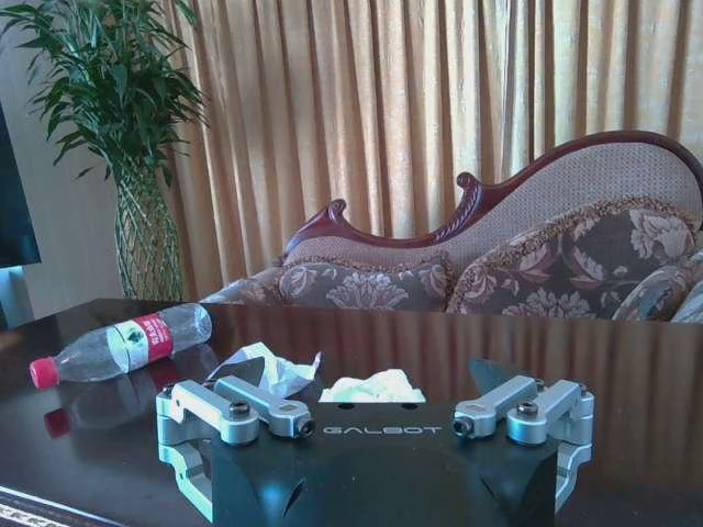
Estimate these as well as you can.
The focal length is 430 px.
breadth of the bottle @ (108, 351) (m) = 0.06
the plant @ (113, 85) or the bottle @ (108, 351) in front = bottle
